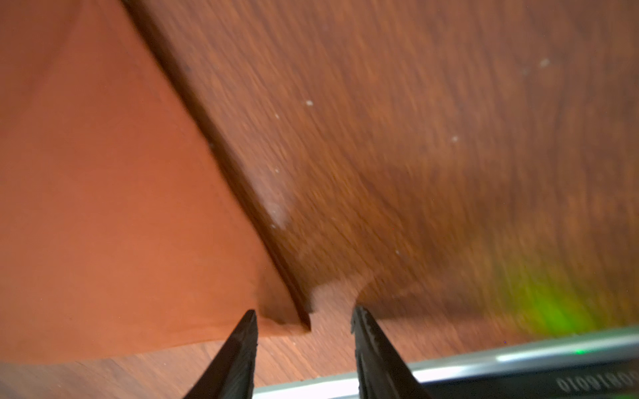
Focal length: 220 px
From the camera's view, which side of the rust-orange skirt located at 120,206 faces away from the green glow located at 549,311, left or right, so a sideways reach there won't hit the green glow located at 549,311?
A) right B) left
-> B) left
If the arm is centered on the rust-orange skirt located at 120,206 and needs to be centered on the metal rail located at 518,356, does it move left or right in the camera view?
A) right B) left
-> A) right
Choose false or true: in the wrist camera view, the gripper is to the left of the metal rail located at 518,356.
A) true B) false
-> A) true
